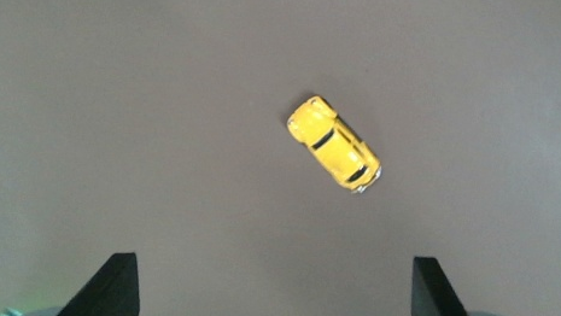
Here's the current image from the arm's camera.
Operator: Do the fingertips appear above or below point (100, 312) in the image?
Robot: In the image, the fingertips are above point (100, 312).
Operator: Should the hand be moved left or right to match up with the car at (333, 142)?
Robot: Looks like right.
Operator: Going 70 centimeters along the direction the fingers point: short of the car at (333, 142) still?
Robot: No.
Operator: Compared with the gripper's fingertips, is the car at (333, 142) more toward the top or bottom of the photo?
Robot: The car at (333, 142) is nearer the top of the photo than the gripper's fingertips.
